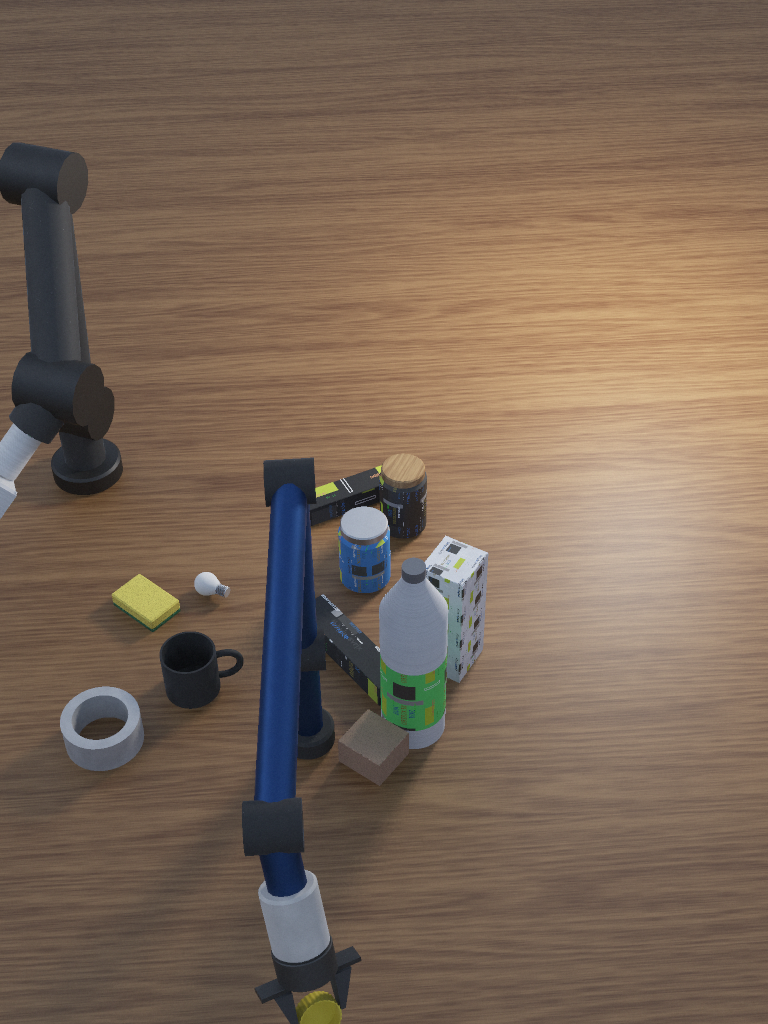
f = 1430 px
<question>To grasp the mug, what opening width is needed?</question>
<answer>0.3 ft</answer>
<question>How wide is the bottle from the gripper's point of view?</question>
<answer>0.3 ft</answer>
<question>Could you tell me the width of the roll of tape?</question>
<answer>0.3 ft</answer>
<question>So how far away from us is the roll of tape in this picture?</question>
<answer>6.2 ft</answer>
